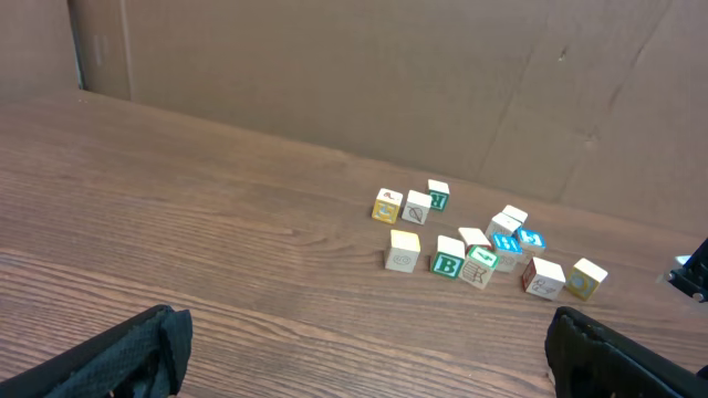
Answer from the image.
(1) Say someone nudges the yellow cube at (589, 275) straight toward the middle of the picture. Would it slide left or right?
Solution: left
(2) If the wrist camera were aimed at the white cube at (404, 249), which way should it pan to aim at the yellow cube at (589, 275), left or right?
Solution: right
